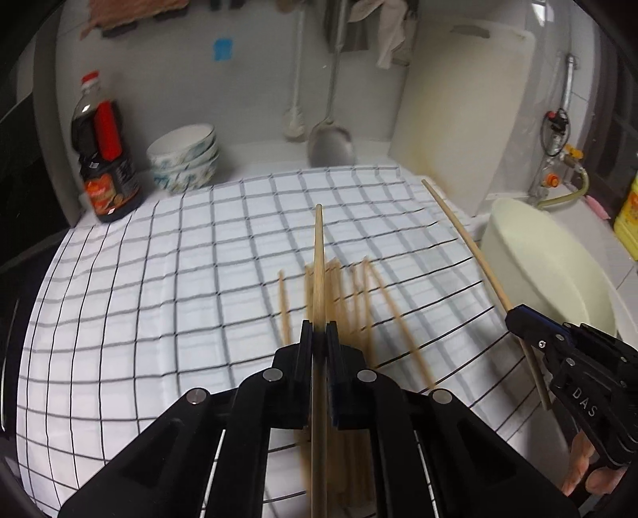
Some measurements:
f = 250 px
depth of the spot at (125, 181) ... 28.7cm
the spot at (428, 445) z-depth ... 5.5cm
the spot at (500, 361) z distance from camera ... 19.8cm
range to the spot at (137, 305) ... 21.0cm
